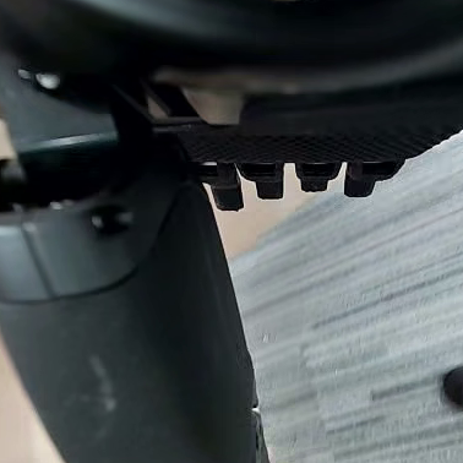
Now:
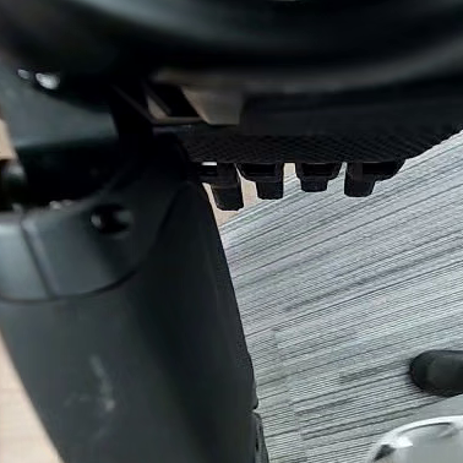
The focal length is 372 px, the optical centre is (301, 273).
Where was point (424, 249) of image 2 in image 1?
[452, 262]
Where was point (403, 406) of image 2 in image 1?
[438, 422]
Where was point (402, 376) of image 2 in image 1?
[436, 392]
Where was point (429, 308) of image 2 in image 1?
[461, 321]
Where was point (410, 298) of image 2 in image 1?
[441, 312]
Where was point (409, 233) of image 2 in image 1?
[436, 247]
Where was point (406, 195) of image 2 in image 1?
[430, 211]
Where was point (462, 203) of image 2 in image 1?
out of view
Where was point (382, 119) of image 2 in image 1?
on the gripper
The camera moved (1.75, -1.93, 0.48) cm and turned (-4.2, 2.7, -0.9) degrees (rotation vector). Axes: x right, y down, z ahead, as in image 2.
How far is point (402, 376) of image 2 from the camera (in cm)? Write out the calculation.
Match in image 1: (436, 392)
Lens distortion: small
Without the rotation = (436, 392) rotated by (4.2, -2.7, 0.9) degrees = (412, 363)
Disparity in y = 363 - 376 = -13 px
Pixels from centre = 363 - 273 = 90 px
Depth = (focal length · move down - pixels from centre · move ahead) / disparity = (372 · (-1.93) - 90 · 0.48) / (-13) = (-717.96 - 43.2) / (-13) = -761.16 / (-13) = 58.6 cm
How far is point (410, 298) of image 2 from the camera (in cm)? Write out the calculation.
Match in image 1: (441, 312)
Lens distortion: small
Without the rotation = (441, 312) rotated by (4.2, -2.7, 0.9) degrees = (420, 286)
Disparity in y = 286 - 298 = -12 px
Pixels from centre = 286 - 273 = 13 px
Depth = (focal length · move down - pixels from centre · move ahead) / disparity = (372 · (-1.93) - 13 · 0.48) / (-12) = (-717.96 - 6.24) / (-12) = -724.2 / (-12) = 60.4 cm
